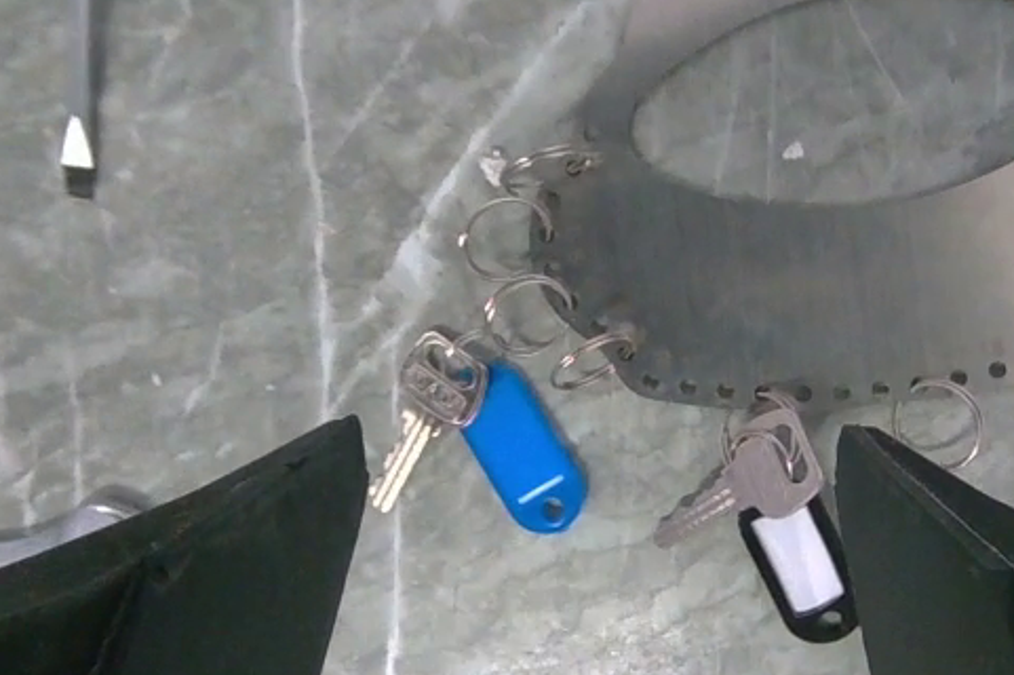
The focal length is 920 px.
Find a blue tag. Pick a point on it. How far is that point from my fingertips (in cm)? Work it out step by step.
Where the fingertips would meet: at (601, 442), depth ≈ 14.9 cm
Blue tag: at (517, 446), depth ≈ 23.9 cm
Ahead = object depth - fingertip depth = 23.9 - 14.9 = 9.0 cm
Right of the fingertips ≈ -2.5 cm
Down from the fingertips ≈ 1.2 cm
Distance = √(ahead² + right² + down²) = √(9.0² + (-2.5)² + 1.2²) = 9.4 cm
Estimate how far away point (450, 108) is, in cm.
23.7
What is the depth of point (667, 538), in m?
0.241
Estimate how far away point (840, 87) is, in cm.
22.4
